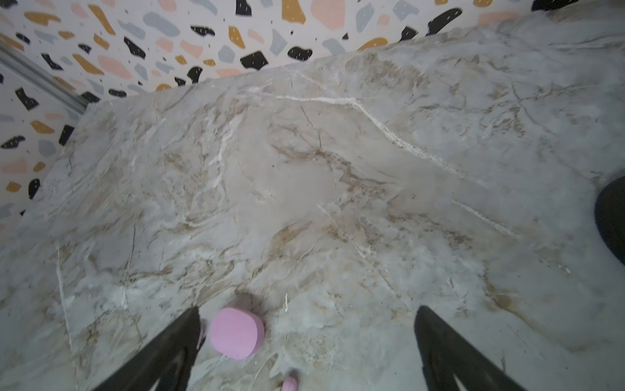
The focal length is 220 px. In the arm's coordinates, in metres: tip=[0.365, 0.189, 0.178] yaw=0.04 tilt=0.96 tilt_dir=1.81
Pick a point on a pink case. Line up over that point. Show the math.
Pink case: pixel (237, 333)
Spot straight below the gripper: (346, 313)
Offset right in the image ≈ -0.114 m
Offset up in the image ≈ -0.016 m
Image right, in the arm's axes = (cos(yaw), sin(yaw)) = (cos(0.04), sin(0.04)) = (0.999, 0.040)
Image up, in the arm's axes = (-sin(yaw), cos(yaw)) = (-0.040, 0.999)
Move = offset right × image right + offset up × image up = -0.114 × (0.999, 0.040) + (-0.016) × (-0.040, 0.999) = (-0.113, -0.021) m
New position = tip + move = (0.365, 0.189) + (-0.113, -0.021) = (0.252, 0.168) m
Length of the move = √((-0.113)² + (-0.021)²) = 0.115 m
Lined up to begin with (within 0.02 m)? 0.115 ≥ 0.02, so no
